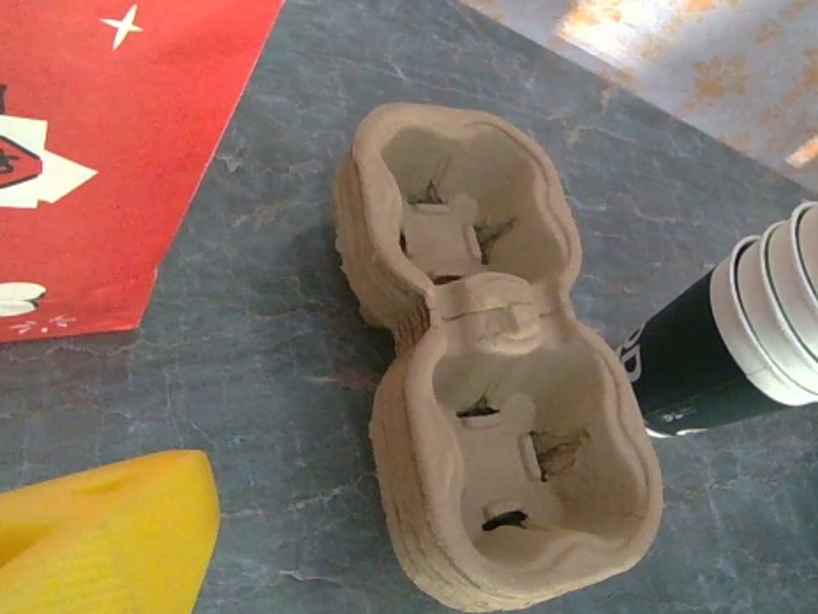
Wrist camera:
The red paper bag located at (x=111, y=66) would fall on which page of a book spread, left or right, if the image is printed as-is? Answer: left
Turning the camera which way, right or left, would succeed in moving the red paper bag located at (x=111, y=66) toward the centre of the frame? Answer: left
